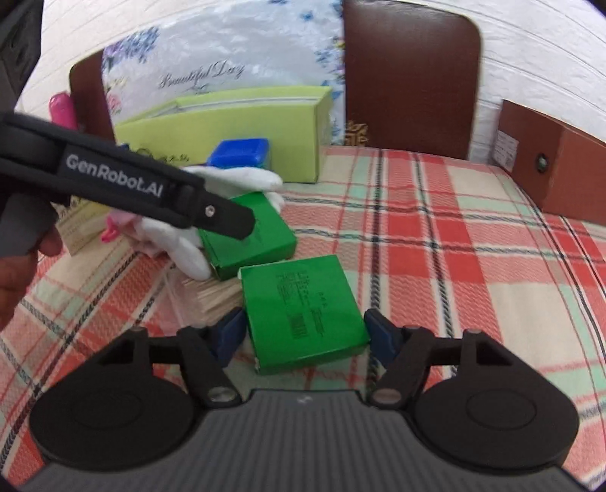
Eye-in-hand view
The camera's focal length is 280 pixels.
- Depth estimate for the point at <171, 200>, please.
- 84 millimeters.
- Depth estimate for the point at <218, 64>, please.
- 367 millimeters.
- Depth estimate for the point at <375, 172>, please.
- 319 millimeters.
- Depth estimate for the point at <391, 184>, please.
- 298 millimeters.
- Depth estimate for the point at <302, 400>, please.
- 55 millimeters.
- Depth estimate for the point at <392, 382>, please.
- 62 millimeters.
